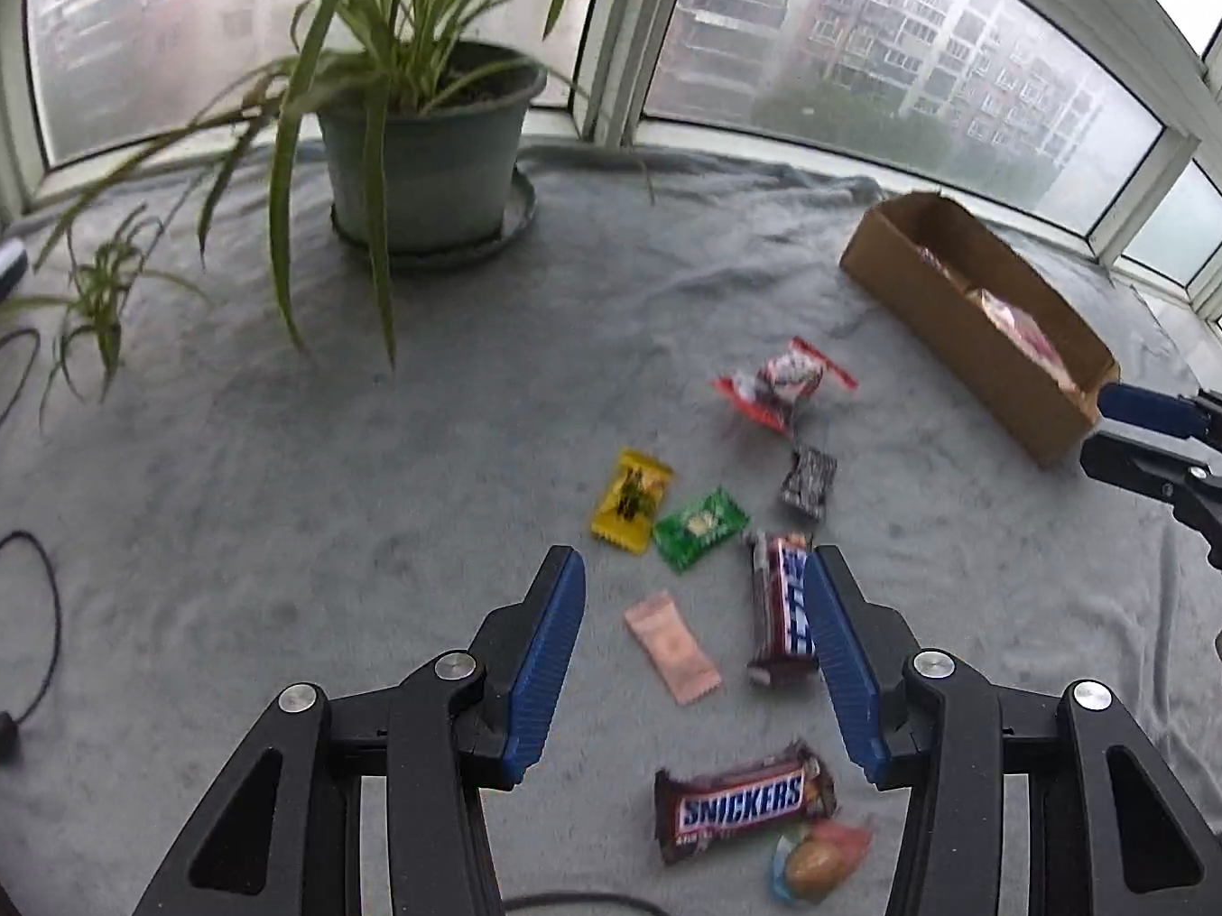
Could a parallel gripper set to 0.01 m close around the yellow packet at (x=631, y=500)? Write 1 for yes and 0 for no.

0

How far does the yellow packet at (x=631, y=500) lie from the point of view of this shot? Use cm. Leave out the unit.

25.5

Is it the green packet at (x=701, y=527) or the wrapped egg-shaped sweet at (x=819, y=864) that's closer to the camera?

wrapped egg-shaped sweet

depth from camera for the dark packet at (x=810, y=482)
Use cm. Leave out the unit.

29.1

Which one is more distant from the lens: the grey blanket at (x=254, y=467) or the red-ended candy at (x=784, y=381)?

red-ended candy

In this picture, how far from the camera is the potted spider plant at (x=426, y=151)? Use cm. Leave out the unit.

24.5

